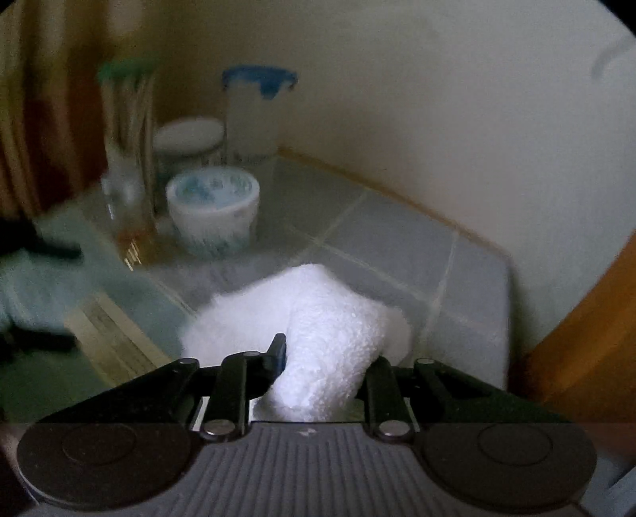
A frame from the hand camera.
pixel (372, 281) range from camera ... 28.1 centimetres
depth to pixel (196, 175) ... 26.5 centimetres
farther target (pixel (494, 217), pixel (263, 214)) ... Pixel (494, 217)
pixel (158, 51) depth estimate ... 45.2 centimetres
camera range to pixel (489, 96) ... 29.3 centimetres
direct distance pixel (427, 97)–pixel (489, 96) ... 9.0 centimetres
